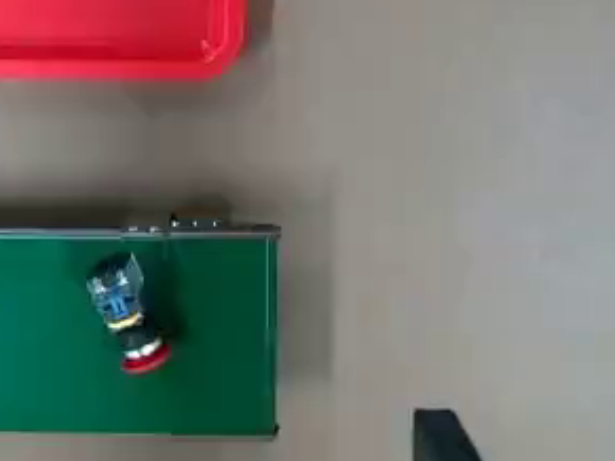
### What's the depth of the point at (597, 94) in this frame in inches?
25.7 inches.

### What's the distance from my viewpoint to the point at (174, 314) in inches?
23.4 inches.

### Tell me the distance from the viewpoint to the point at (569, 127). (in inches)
25.9 inches.

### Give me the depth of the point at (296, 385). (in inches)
27.4 inches.

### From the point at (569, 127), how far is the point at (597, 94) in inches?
1.3 inches.

